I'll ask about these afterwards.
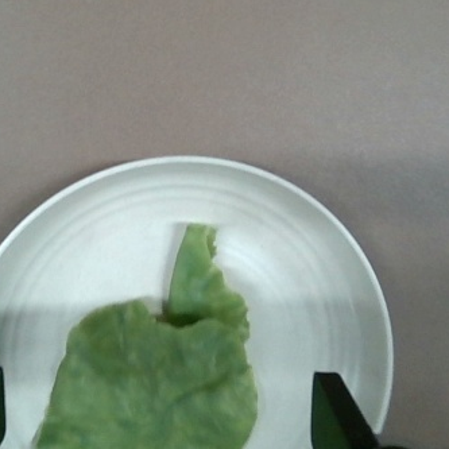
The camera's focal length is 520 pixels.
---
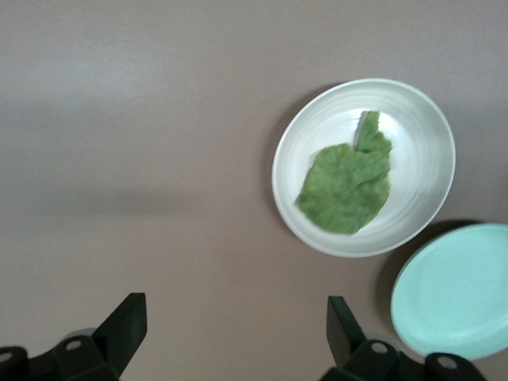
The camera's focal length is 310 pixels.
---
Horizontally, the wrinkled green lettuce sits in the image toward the right.
